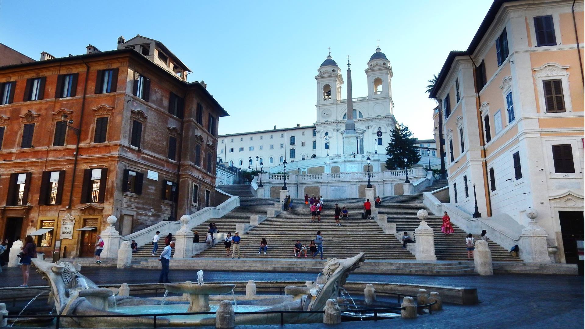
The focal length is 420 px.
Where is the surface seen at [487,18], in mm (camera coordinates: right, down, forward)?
(11129, -8327, 23719)

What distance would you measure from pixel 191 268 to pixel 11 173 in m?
18.3

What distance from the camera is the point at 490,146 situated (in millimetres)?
25594

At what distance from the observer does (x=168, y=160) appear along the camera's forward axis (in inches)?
1272

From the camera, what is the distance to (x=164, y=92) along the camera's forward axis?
32688 mm

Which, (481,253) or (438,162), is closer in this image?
(481,253)

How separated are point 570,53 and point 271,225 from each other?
19639 mm

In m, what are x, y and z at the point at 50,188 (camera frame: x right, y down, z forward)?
(-16.40, 1.64, 28.14)

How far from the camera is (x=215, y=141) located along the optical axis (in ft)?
132

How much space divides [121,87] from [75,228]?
9874 millimetres

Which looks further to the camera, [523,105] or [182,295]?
[523,105]

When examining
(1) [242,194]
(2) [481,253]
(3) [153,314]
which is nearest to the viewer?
(3) [153,314]

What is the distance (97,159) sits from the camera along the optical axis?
27.7m

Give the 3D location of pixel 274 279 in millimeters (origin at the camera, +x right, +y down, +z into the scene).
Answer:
(-635, 4031, 14555)

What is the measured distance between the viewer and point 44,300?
10.6 m

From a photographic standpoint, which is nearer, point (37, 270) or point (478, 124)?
point (37, 270)

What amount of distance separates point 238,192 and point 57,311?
3801 cm

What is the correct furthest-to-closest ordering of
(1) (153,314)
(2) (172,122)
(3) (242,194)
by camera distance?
(3) (242,194)
(2) (172,122)
(1) (153,314)

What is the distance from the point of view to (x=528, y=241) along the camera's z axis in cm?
1795

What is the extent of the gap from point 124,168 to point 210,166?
1111cm

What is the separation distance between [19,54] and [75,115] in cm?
1406

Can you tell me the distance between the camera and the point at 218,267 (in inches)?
755

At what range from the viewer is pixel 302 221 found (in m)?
28.3
